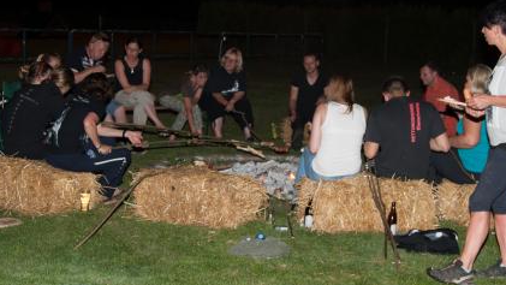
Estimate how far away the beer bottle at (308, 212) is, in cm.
685.0
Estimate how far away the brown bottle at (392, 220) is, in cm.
667.6
